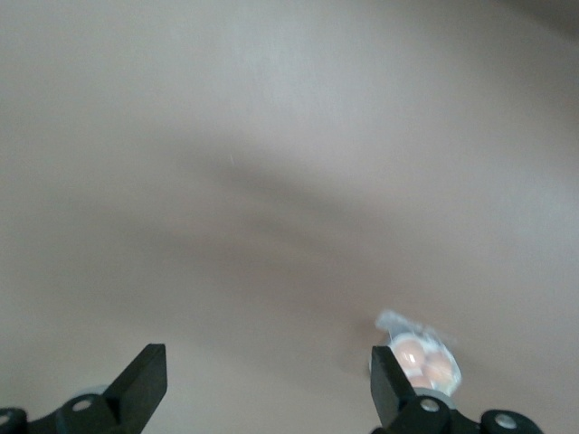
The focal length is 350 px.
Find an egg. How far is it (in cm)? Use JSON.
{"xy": [409, 352], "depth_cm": 49.1}
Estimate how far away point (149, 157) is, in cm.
45.2
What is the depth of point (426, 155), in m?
0.461
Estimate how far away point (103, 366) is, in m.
0.544
